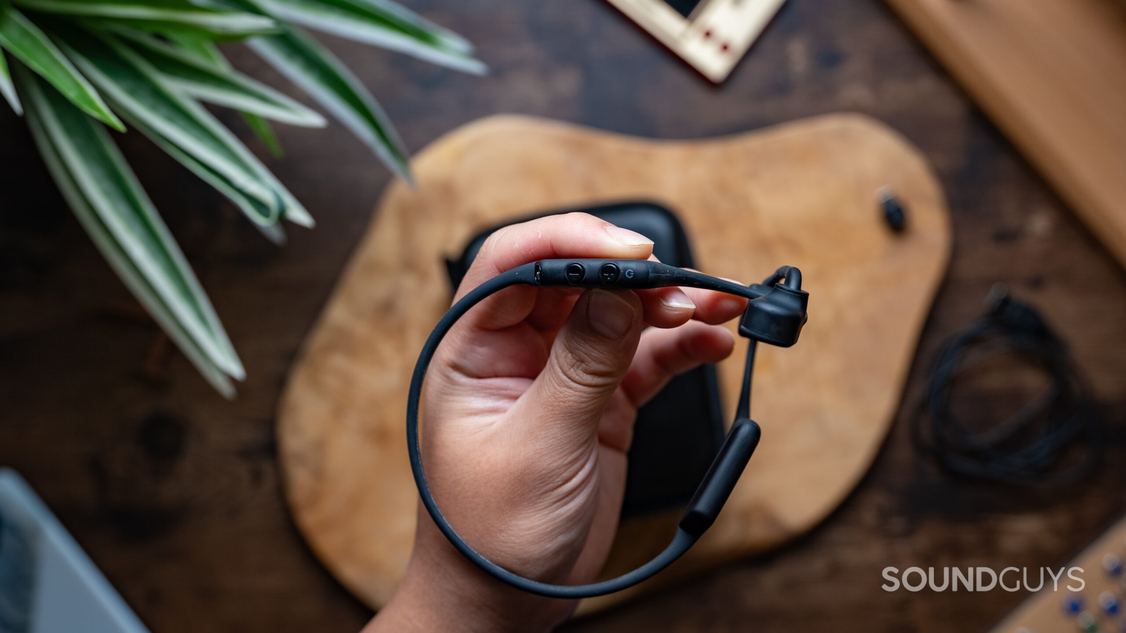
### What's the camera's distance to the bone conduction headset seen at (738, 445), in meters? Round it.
~0.25 meters

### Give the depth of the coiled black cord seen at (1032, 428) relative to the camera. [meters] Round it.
~0.45 meters

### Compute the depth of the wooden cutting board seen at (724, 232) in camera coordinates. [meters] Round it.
~0.42 meters

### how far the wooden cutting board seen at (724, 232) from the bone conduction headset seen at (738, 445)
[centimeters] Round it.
~19 centimeters

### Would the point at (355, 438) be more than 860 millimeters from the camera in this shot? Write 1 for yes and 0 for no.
0

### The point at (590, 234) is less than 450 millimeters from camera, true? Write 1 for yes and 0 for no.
1

